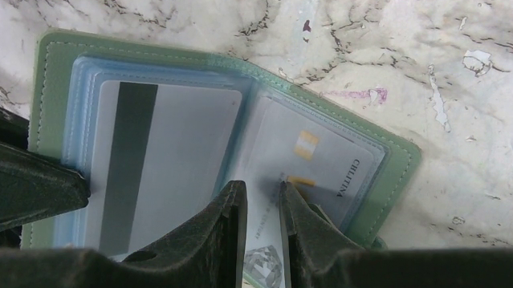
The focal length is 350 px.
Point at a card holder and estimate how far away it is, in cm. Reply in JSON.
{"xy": [169, 121], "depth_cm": 13.3}
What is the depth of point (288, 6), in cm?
13.8
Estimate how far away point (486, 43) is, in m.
0.109
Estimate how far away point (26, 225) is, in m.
0.130
